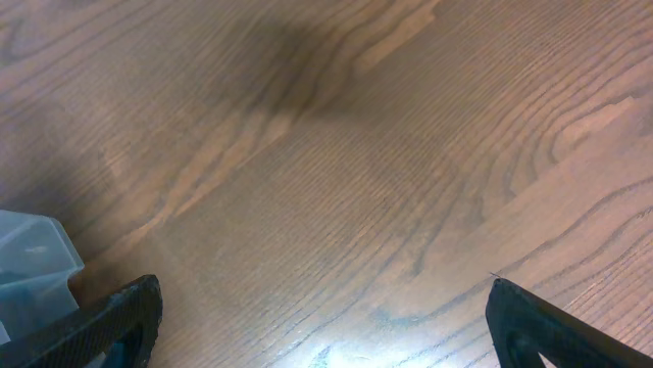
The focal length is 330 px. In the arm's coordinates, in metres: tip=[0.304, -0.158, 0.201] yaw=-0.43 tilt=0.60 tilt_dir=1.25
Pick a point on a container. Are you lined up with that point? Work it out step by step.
Container: at (36, 260)
Spot straight below the gripper: (340, 258)
Gap right in the image: about -0.291 m
Gap up in the image: about -0.006 m
Image right, in the arm's axes = (cos(yaw), sin(yaw)) = (cos(-0.43), sin(-0.43)) = (0.909, -0.417)
Image up, in the arm's axes = (-sin(yaw), cos(yaw)) = (0.417, 0.909)
Move = gap right * image right + gap up * image up = -0.291 * (0.909, -0.417) + (-0.006) * (0.417, 0.909) = (-0.267, 0.116) m
New position = tip + move = (0.304, -0.158) + (-0.267, 0.116) = (0.037, -0.042) m
Length of the move = sqrt((-0.267)^2 + 0.116^2) = 0.291 m
Lined up (within 0.02 m)? 0.291 >= 0.02, so no
